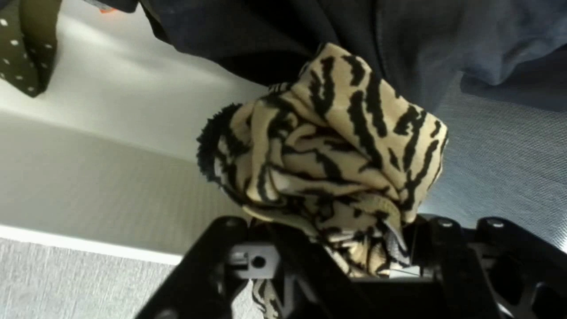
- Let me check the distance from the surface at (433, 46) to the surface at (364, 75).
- Approximately 5.6 cm.
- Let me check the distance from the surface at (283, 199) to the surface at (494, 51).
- Approximately 13.6 cm.
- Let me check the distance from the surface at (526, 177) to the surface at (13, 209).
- Approximately 44.7 cm.
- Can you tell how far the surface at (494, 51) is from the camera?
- Approximately 16.3 cm.
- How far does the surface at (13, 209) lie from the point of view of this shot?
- Approximately 21.8 cm.
